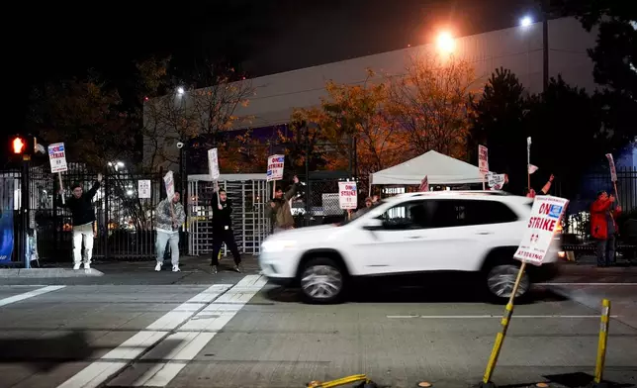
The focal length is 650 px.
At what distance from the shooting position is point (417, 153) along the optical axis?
29.4 m

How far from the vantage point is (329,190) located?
22484mm

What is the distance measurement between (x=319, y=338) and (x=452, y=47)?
27.7 metres

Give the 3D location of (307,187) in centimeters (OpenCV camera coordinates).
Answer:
(-33, -19, 1859)

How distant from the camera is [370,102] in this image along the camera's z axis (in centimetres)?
3103

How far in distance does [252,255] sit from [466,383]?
13415 mm

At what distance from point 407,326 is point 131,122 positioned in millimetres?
27828

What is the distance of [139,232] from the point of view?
19.2m

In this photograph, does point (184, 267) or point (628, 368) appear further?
point (184, 267)

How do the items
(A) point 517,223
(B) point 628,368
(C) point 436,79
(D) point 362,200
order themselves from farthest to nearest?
1. (C) point 436,79
2. (D) point 362,200
3. (A) point 517,223
4. (B) point 628,368

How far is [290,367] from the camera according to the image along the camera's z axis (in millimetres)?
6691

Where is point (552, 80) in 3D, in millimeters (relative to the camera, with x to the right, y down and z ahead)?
(9595, -4645, 26500)

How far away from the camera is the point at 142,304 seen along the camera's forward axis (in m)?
10.9

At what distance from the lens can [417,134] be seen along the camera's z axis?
28656 mm

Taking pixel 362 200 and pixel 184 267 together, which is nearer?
pixel 184 267

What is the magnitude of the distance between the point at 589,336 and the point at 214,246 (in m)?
9.03

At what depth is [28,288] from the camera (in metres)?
13.2

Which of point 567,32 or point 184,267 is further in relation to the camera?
point 567,32

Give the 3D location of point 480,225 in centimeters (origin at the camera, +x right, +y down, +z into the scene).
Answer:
(262, 51, 1048)

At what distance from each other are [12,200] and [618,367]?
566 inches

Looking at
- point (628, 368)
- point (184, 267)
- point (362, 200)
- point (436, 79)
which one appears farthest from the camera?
point (436, 79)

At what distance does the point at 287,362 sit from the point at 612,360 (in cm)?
345

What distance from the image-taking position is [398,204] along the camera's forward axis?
10.6 metres
